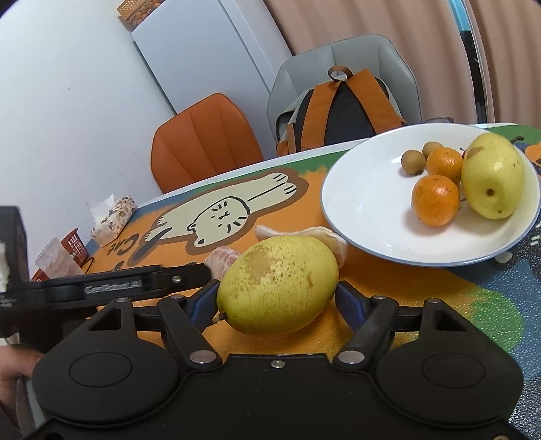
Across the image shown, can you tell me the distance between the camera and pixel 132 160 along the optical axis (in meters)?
0.91

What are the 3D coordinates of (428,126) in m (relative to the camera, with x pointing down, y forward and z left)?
(-0.114, 0.241, -0.176)

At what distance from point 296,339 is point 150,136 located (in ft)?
3.67

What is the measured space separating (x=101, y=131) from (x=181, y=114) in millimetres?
373

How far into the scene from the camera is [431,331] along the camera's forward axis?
0.07m

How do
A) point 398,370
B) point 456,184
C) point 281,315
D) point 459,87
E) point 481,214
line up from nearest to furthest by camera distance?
point 398,370
point 281,315
point 481,214
point 456,184
point 459,87

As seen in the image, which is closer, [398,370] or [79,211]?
[398,370]

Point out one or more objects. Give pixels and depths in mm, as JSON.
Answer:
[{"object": "white plate", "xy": [365, 210], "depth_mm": 223}, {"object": "orange bench", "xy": [388, 270], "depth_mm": 182}, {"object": "yellow pear", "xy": [278, 283], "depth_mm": 117}]

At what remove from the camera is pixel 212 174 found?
1.07 m

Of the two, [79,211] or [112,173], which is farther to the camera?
[112,173]

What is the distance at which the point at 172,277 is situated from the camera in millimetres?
159

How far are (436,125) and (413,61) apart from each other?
115.9cm

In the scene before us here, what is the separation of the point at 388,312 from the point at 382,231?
13.0 cm

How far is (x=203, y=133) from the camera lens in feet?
3.28

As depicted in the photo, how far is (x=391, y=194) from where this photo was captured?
0.767 ft

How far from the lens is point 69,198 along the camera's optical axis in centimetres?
66.0

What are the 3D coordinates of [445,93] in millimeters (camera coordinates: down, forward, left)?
(-702, 1011, -902)

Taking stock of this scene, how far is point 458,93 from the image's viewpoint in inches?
38.41
